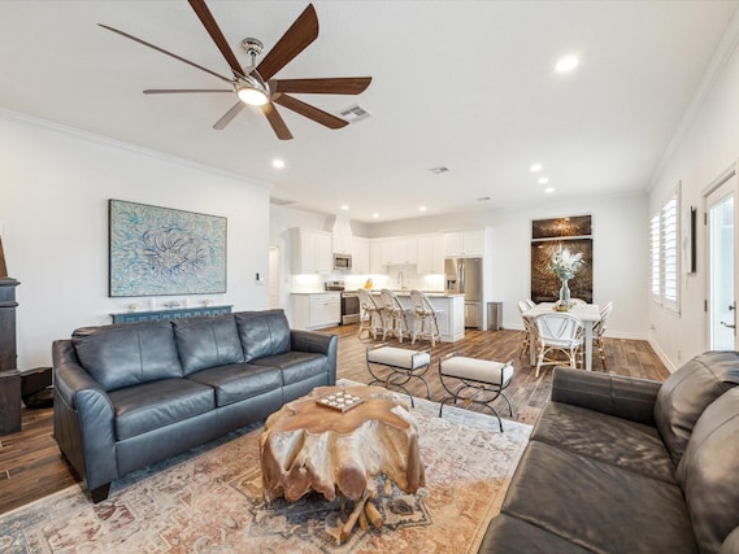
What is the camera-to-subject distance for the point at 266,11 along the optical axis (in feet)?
6.79

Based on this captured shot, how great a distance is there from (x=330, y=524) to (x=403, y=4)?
3.02 metres

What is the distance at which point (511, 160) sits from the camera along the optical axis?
15.7 ft

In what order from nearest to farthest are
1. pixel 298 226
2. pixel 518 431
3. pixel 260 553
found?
pixel 260 553 → pixel 518 431 → pixel 298 226

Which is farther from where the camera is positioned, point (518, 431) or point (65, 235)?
point (65, 235)

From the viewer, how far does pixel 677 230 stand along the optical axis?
4070mm

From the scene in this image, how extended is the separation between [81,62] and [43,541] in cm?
327

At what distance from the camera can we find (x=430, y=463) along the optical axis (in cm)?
224

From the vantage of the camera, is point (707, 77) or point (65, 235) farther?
point (65, 235)

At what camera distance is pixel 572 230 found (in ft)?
23.8

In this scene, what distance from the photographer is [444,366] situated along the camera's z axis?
119 inches

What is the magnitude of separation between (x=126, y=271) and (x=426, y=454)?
4.16 m

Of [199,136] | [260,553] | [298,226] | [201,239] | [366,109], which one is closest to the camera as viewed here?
[260,553]

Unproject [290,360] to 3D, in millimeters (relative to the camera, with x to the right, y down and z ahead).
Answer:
(-763, 797, 3117)

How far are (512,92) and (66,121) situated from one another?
15.3 ft

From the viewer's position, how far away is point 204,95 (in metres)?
3.07

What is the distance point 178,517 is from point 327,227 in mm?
7556

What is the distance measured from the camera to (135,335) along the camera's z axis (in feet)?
8.52

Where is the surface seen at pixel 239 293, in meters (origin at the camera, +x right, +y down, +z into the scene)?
(-2.20, 0.28, 5.46)

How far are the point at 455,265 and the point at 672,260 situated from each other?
14.3ft

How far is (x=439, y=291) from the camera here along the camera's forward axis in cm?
922

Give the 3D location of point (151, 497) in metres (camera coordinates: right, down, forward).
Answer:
(-1.29, 1.30, 1.90)

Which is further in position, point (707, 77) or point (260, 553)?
point (707, 77)
